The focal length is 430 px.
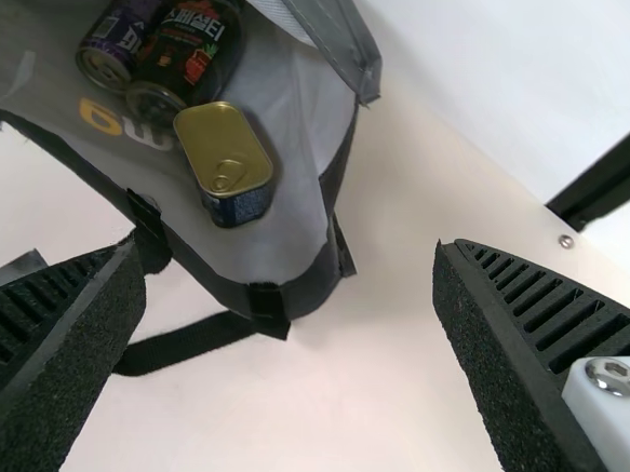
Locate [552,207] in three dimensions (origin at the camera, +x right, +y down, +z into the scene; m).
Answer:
(0.230, -0.027, 0.406)

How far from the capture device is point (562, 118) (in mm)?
346

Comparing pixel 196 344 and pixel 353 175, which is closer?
pixel 196 344

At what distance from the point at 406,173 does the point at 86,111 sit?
0.282 meters

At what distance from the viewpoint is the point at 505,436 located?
0.075 meters

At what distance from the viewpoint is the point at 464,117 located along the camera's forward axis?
0.420 metres

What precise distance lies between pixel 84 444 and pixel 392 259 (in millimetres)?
260

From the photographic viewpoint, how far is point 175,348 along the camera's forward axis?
0.311 metres

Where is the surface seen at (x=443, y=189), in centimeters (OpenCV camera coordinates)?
(12.2, -4.4, 40.2)

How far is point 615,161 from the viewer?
1.091 feet

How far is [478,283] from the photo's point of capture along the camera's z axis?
93 mm

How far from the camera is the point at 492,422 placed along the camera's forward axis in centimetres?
8.0

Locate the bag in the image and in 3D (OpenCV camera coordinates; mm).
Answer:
(286, 243), at (-23, 6, 347)

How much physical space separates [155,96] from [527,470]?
0.354 meters

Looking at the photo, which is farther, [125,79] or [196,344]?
[125,79]

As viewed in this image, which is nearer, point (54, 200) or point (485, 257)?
point (485, 257)

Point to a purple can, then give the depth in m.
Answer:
(133,32), 0.366 m

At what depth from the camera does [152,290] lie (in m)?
0.328
